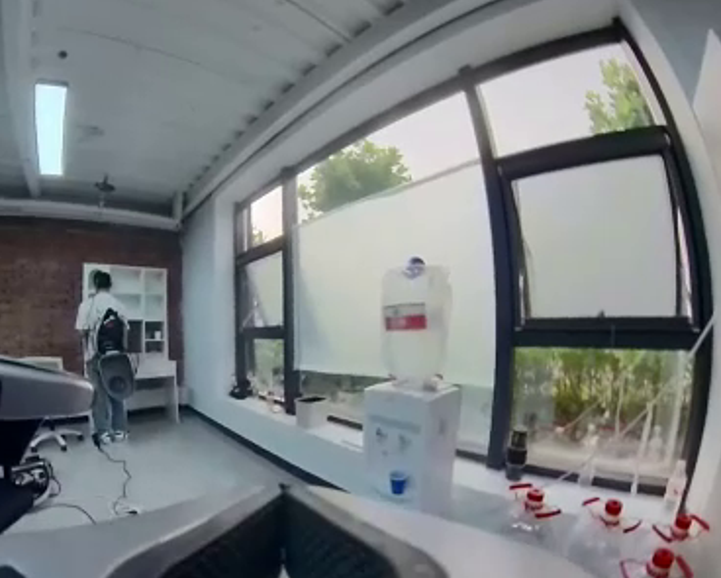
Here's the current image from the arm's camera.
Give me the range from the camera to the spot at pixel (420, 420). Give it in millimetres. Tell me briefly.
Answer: From the lens, the spot at pixel (420, 420) is about 1003 mm away.
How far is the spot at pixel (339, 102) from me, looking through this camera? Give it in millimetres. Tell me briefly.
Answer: The spot at pixel (339, 102) is at a depth of 1928 mm.
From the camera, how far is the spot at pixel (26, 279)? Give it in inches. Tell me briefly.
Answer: From the viewpoint of this photo, the spot at pixel (26, 279) is 78.7 in away.
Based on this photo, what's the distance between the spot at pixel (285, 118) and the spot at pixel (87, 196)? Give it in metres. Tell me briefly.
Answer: Going straight from the spot at pixel (285, 118) to the spot at pixel (87, 196) covers 2.709 m.
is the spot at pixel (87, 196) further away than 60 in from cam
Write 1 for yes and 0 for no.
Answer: 1
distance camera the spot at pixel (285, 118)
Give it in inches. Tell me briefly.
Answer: In camera coordinates, the spot at pixel (285, 118) has a depth of 84.4 in.
